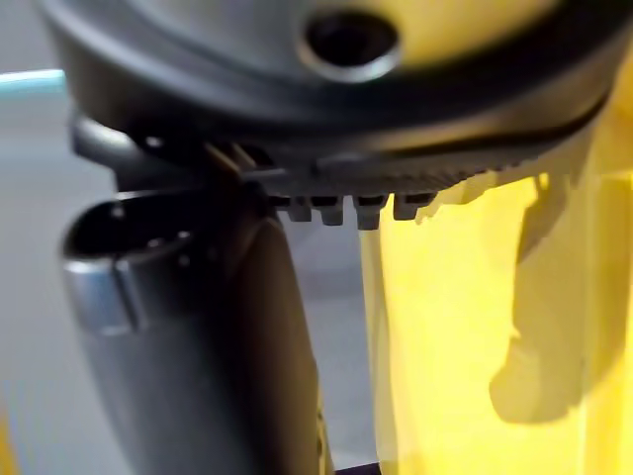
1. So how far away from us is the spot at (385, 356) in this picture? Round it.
~24 cm.
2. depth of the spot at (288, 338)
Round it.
~7 cm.
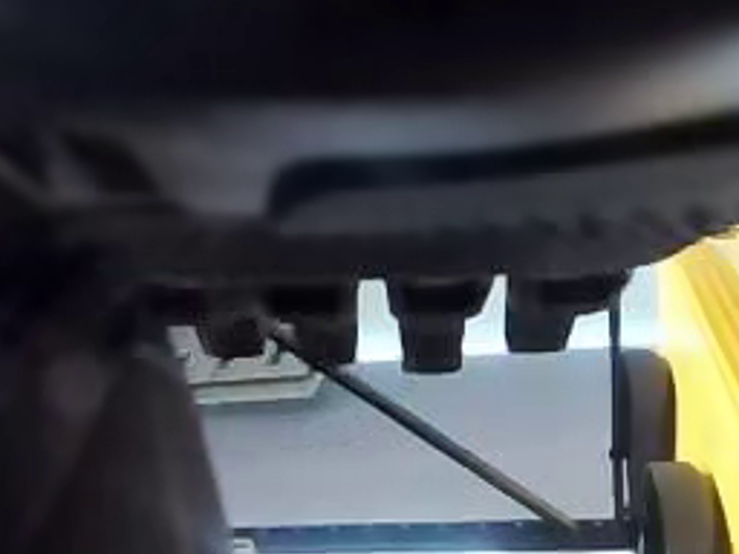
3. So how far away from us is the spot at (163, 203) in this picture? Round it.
~6 cm.
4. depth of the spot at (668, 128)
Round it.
~6 cm.
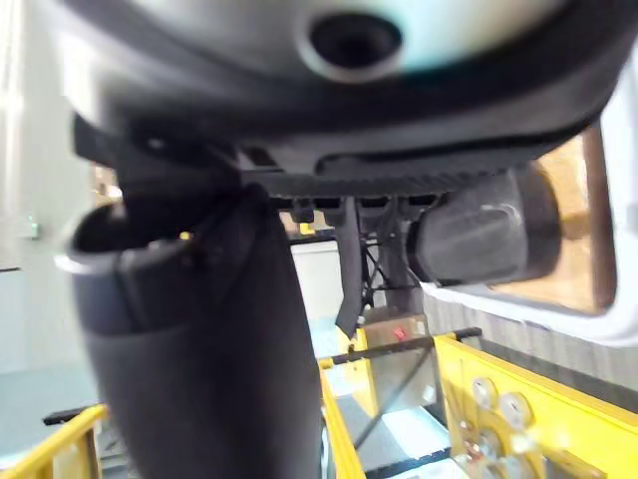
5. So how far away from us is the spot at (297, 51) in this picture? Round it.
~4 cm.
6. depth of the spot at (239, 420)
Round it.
~5 cm.
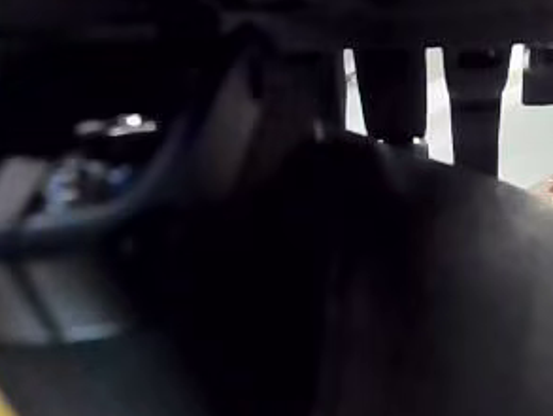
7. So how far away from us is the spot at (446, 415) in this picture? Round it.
~5 cm.
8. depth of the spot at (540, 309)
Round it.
~6 cm.
